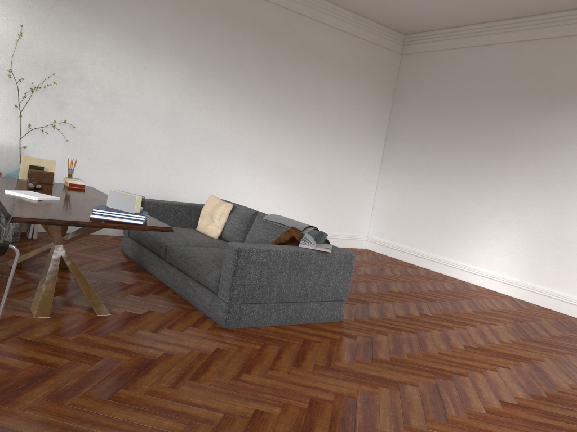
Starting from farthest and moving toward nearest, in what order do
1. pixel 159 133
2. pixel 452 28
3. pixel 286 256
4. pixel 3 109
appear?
pixel 452 28 → pixel 159 133 → pixel 3 109 → pixel 286 256

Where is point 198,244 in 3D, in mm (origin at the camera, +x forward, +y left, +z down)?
(5103, 918, 185)

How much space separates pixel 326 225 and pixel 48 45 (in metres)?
5.09

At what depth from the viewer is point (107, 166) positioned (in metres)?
6.54

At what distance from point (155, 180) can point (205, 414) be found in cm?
491

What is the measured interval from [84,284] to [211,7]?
467 centimetres

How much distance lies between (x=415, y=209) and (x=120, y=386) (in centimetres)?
684

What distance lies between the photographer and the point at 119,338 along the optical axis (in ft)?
10.9

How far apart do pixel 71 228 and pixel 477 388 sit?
204 inches

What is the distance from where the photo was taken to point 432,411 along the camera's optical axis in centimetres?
301

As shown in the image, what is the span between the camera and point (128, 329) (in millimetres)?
3492

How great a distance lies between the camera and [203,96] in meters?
7.11

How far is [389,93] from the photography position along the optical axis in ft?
30.1

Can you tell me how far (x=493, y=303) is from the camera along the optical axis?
254 inches

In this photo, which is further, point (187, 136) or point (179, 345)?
point (187, 136)

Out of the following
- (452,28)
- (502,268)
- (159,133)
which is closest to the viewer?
(159,133)

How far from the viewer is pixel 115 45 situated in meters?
6.30

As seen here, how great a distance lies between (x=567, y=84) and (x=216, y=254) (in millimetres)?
5357

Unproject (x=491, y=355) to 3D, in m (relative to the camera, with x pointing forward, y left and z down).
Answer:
(4.29, -1.74, 1.10)

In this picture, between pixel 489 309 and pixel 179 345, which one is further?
pixel 489 309

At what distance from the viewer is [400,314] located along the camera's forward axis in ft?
16.9

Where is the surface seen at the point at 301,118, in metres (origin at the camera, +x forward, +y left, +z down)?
(8.15, -0.22, -1.76)

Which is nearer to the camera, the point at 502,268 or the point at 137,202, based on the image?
the point at 137,202
